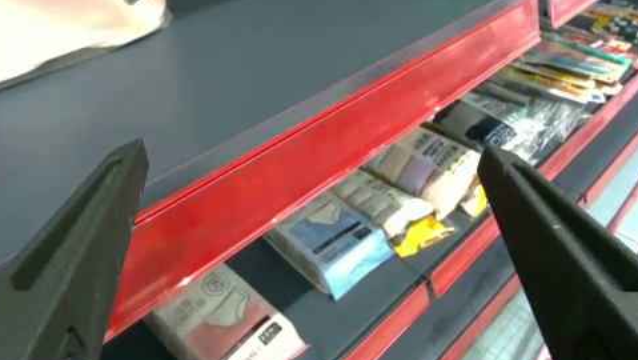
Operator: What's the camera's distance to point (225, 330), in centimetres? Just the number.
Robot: 54.6
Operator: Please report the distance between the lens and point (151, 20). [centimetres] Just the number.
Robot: 28.4
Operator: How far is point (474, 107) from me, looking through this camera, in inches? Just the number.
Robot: 31.5
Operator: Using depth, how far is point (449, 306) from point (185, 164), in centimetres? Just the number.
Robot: 97.8
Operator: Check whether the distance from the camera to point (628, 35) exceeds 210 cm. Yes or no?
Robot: No.
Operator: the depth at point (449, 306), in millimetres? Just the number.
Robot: 1052
